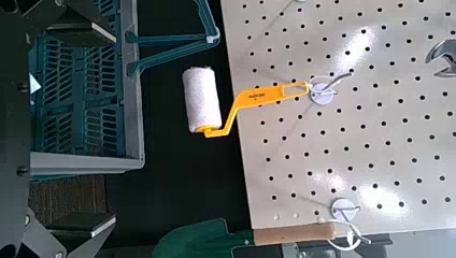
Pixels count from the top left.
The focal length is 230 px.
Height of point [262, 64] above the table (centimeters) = 2
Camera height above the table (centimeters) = 39
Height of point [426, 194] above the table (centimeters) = 2
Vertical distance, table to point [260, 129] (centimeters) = 2
